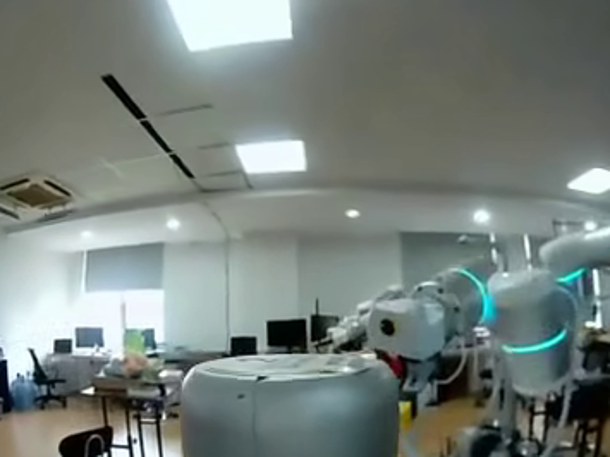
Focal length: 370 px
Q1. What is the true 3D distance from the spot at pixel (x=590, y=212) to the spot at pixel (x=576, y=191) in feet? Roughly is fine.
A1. 2

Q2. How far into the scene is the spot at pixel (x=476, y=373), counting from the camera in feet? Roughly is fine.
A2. 14

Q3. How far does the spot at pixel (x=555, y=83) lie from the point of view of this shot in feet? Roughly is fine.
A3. 7

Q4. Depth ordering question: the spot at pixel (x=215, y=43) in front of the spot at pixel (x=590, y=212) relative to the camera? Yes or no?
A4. Yes.

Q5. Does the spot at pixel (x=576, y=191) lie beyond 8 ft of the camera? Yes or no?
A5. Yes.

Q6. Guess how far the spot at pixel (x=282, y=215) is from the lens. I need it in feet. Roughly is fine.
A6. 15

